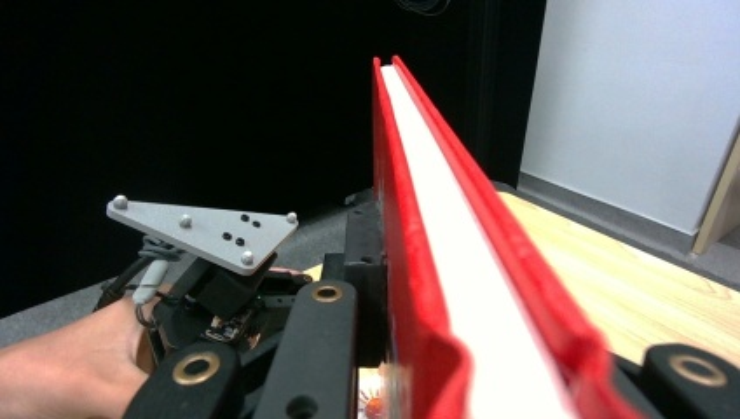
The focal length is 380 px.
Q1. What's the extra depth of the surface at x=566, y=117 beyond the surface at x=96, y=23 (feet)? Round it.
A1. 2 ft, approximately.

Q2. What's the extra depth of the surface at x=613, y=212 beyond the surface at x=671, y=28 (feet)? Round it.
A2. 1 ft, approximately.

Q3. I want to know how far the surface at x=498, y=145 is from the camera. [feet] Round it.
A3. Depth: 5 ft.

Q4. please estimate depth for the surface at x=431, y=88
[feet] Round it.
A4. Roughly 5 ft.

